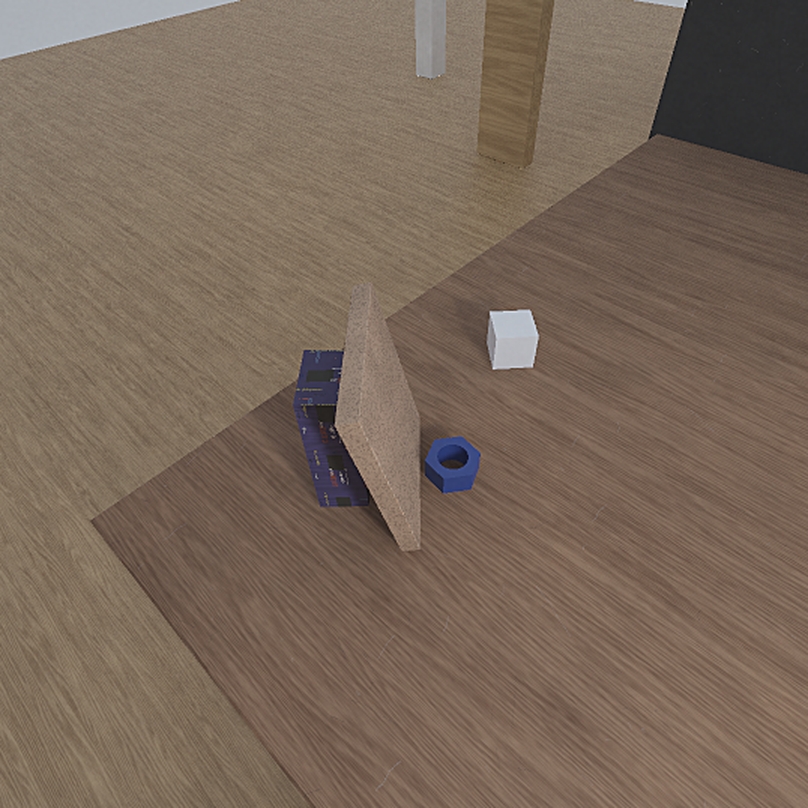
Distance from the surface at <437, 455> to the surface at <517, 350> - 14.0 centimetres
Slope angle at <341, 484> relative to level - 90°
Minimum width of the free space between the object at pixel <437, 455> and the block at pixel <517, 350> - 10.5 centimetres
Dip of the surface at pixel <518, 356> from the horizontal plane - 90°
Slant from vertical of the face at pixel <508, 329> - 89°
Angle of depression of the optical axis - 47°
